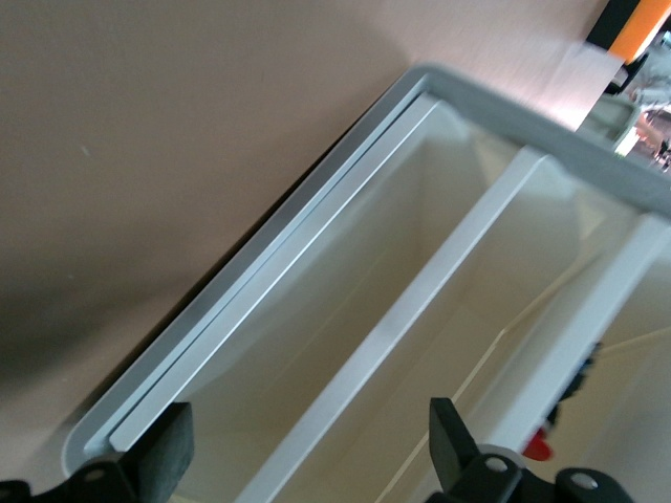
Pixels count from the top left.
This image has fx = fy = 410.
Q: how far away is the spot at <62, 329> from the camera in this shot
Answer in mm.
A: 156 millimeters
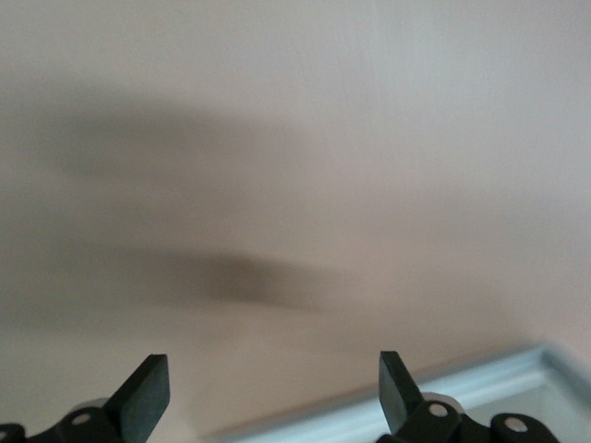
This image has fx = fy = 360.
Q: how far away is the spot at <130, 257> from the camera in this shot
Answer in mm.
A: 206 millimeters
